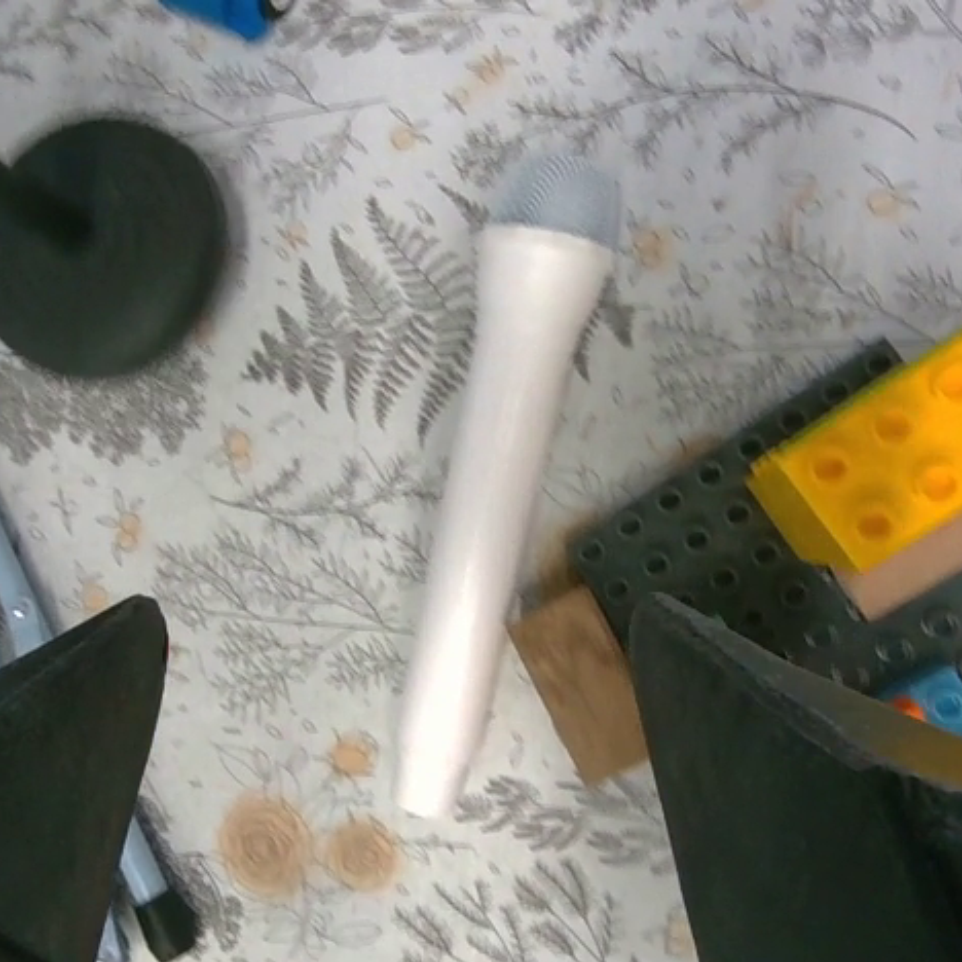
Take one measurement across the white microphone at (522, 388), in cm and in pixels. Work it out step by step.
Actual size ≈ 23.4 cm
Edge pixels: (455, 800), (561, 157)
Size in the image = sqrt((561 - 455)^2 + (800 - 157)^2) = 652 px
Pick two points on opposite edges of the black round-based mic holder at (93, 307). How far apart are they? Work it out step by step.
Actual size ≈ 10.6 cm
Edge pixels: (33, 360), (172, 137)
Size in the image = sqrt((172 - 33)^2 + (360 - 137)^2) = 263 px
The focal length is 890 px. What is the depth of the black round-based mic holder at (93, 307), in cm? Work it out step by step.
Depth = focal length * actual size / size in the image = 890 * 10.6 / 263 = 35.9 cm
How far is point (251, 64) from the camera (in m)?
0.374
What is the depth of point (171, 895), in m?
0.356
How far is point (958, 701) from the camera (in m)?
0.261
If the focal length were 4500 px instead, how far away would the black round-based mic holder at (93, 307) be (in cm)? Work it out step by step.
Depth = focal length * actual size / size in the image = 4500 * 10.6 / 263 = 181.4 cm
